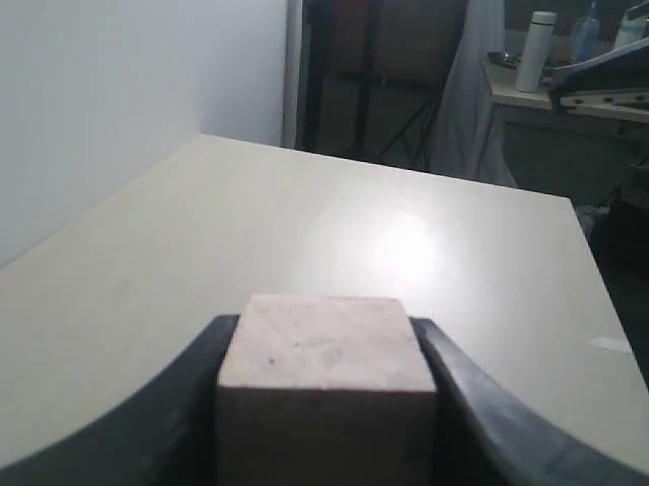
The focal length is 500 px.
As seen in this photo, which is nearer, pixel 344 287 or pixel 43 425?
pixel 43 425

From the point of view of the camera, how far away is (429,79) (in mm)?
3146

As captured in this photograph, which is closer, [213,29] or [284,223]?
[284,223]

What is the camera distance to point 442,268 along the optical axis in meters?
0.65

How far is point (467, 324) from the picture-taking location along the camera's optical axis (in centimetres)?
55.8

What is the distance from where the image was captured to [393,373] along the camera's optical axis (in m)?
0.09

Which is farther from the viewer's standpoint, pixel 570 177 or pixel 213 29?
pixel 570 177

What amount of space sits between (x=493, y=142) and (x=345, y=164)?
1301mm

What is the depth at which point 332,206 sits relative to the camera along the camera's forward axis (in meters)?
0.78

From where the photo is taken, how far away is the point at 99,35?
2.142 feet

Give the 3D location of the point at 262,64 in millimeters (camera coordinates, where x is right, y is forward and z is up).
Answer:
(-151, 1251, 391)

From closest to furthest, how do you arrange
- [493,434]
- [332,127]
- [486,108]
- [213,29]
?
[493,434]
[213,29]
[486,108]
[332,127]

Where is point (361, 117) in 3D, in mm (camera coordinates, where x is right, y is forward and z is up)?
(195, 2500, 514)

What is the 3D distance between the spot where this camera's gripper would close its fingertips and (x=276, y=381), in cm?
3.5

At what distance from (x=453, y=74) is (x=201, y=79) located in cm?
147.9

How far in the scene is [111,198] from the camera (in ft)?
2.41

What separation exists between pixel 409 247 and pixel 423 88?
2932mm

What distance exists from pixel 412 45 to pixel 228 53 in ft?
7.55

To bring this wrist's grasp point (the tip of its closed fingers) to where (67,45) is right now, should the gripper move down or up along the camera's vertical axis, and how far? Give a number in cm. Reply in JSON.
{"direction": "up", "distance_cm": 24.1}

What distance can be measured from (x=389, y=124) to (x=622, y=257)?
1543mm

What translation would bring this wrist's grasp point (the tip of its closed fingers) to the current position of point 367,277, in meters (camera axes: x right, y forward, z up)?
(0.054, 0.498, -0.040)

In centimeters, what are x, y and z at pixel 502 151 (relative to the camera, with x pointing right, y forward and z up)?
(82.6, 230.1, 31.7)

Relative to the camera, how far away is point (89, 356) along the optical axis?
0.47 metres

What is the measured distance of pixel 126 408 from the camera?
7.6 cm

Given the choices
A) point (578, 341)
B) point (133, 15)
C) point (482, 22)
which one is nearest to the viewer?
point (578, 341)

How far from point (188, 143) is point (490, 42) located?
4.962 feet

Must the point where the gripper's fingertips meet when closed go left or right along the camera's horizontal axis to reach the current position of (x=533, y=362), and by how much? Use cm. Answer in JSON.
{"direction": "right", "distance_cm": 21.5}
